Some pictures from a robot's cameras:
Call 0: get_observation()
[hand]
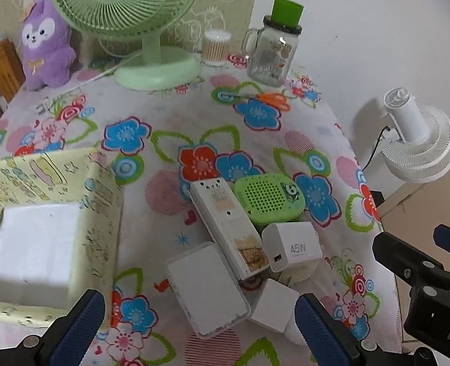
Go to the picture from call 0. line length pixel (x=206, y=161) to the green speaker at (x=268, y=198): 98 mm
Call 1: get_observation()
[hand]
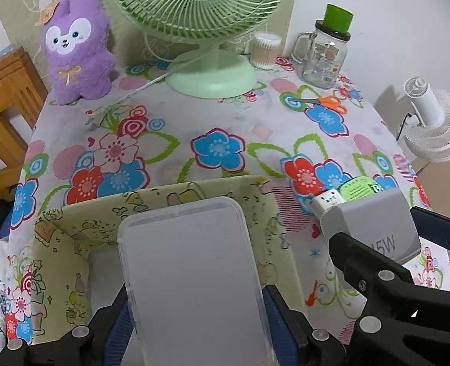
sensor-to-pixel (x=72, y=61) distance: 306 mm
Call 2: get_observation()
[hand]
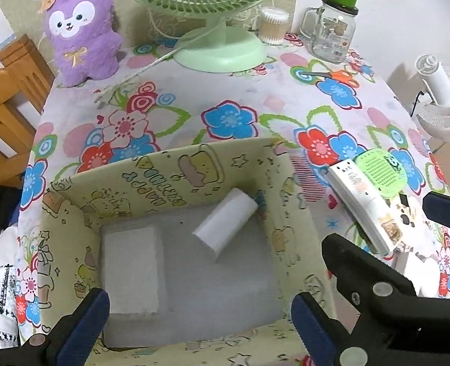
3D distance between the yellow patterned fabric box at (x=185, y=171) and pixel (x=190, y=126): 144 mm
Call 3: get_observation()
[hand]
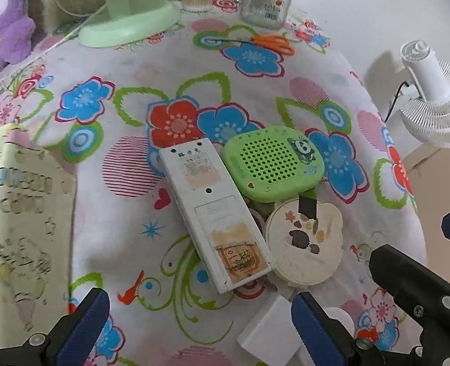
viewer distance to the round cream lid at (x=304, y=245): 181 mm
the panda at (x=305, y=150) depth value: 217 mm
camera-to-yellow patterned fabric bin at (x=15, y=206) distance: 97 mm
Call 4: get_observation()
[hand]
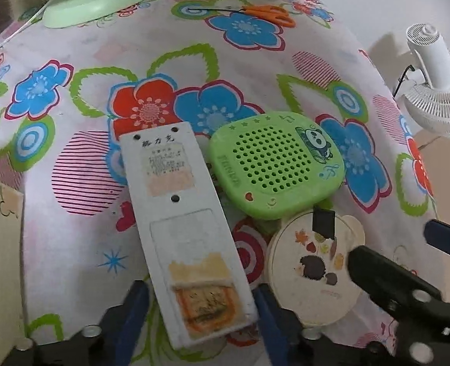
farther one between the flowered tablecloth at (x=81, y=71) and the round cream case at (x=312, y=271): The flowered tablecloth
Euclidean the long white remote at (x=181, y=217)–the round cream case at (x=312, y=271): 84 mm
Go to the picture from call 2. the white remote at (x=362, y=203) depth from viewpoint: 236 mm
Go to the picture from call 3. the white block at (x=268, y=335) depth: 136 mm
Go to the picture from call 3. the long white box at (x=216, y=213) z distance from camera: 164 mm
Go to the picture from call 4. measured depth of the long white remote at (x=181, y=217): 113 mm
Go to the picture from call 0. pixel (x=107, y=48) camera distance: 455 mm
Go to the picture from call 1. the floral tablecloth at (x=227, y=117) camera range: 366 mm
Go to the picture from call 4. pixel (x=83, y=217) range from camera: 128 mm
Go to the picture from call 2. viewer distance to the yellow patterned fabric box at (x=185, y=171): 185 mm
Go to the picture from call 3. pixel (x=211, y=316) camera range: 158 mm
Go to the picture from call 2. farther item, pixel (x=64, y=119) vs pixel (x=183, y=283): Pixel (x=64, y=119)
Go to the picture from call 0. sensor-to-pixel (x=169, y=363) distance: 179 mm
